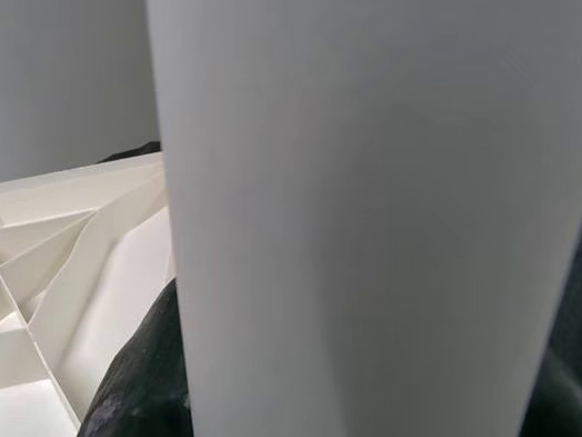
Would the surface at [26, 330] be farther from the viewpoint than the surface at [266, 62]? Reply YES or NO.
YES

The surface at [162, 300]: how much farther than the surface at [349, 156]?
The gap is 0.9 inches.

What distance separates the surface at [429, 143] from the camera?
About 1.8 inches.

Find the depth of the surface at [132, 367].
The surface at [132, 367] sits about 2.3 inches away.

